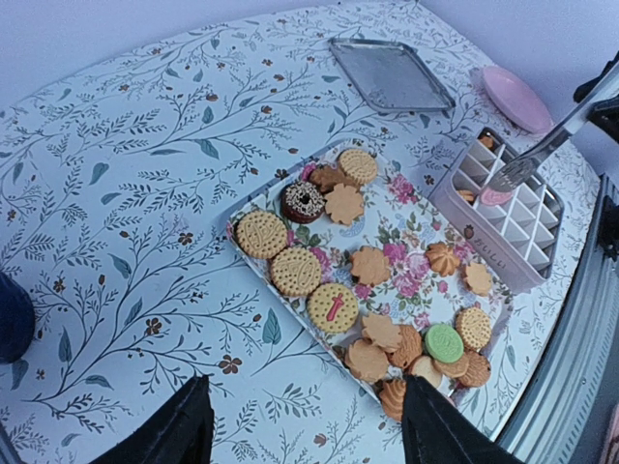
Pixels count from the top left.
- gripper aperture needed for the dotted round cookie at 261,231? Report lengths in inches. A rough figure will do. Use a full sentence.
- From the image, the width of the dotted round cookie at 261,231 is estimated at 2 in.
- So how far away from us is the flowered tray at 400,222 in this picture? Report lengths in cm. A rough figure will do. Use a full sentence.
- The flowered tray at 400,222 appears at a camera distance of 37 cm.
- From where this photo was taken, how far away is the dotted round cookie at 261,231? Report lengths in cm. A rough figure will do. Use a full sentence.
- From where the picture was taken, the dotted round cookie at 261,231 is about 31 cm away.
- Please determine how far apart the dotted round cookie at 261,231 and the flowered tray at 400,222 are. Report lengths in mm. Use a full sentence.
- Taking depth into account, the dotted round cookie at 261,231 and the flowered tray at 400,222 are 161 mm apart.
